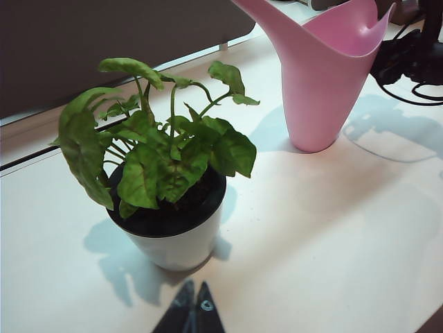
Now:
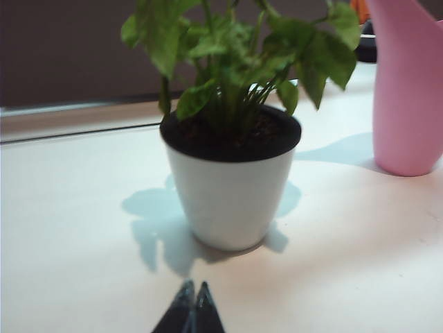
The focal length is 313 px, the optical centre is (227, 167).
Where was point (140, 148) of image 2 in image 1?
hidden
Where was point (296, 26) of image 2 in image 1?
[205, 129]
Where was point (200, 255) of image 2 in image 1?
[164, 280]
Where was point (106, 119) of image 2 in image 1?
[33, 139]
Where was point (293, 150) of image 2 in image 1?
[222, 201]
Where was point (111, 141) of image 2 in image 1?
[49, 169]
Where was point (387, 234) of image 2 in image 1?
[303, 220]
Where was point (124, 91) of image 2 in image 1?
[42, 101]
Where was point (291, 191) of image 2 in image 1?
[229, 194]
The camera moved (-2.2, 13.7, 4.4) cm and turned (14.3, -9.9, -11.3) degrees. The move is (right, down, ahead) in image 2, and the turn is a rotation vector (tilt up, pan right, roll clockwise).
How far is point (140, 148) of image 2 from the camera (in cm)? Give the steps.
In image 1: hidden, so can't triangulate
Depth ~ 52.3 cm
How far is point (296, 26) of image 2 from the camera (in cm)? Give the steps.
In image 1: (205, 129)
Lens distortion: small
With the camera's turn undone = (205, 129) rotated by (-14.3, 9.9, 11.3) degrees = (259, 209)
Parallax in y = 209 - 26 = 183 px
Pixels from centre = 209 - 167 = 42 px
Depth = (focal length * move down - pixels from centre * move ahead) / parallax = (313 * 13.7 - 42 * 4.4) / 183 = (4288.1 - 184.8) / 183 = 4103.3 / 183 = 22.4 cm
